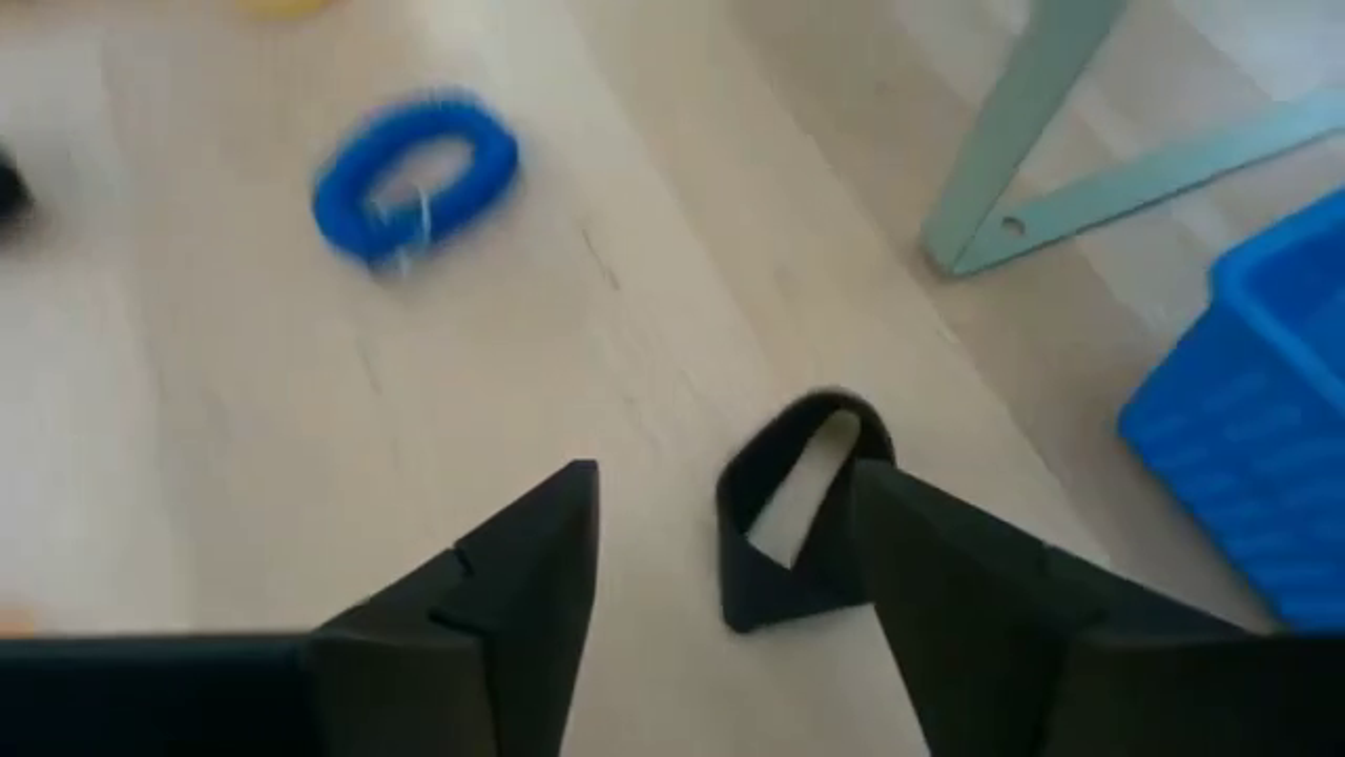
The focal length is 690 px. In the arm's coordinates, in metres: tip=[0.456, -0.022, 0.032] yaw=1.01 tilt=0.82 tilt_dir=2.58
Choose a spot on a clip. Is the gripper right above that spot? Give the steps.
Clip: pixel (795, 516)
Spot straight below the gripper: (720, 545)
Gap right in the picture: about 0.017 m
Gap up in the picture: about 0.008 m
Picture right, in the arm's axes = (cos(yaw), sin(yaw)) = (cos(1.01), sin(1.01)) = (0.532, 0.847)
Picture up, in the arm's axes = (-sin(yaw), cos(yaw)) = (-0.847, 0.532)
Move = gap right * picture right + gap up * picture up = 0.017 * (0.532, 0.847) + 0.008 * (-0.847, 0.532) = (0.002, 0.019) m
Target = tip + move = (0.456, -0.022) + (0.002, 0.019) = (0.458, -0.003) m
Length of the move = sqrt(0.002^2 + 0.019^2) = 0.019 m
Lined up (within 0.02 m)? 0.019 < 0.02, so yes
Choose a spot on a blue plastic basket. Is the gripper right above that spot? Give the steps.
Blue plastic basket: pixel (1261, 411)
Spot straight below the gripper: (720, 545)
Gap right in the picture: about 0.092 m
Gap up in the picture: about 0.015 m
Picture right, in the arm's axes = (cos(yaw), sin(yaw)) = (cos(1.01), sin(1.01)) = (0.532, 0.847)
Picture up, in the arm's axes = (-sin(yaw), cos(yaw)) = (-0.847, 0.532)
Move = gap right * picture right + gap up * picture up = 0.092 * (0.532, 0.847) + 0.015 * (-0.847, 0.532) = (0.036, 0.086) m
Target = tip + move = (0.456, -0.022) + (0.036, 0.086) = (0.492, 0.064) m
Length of the move = sqrt(0.036^2 + 0.086^2) = 0.093 m
Lined up (within 0.02 m)? 0.093 >= 0.02, so no
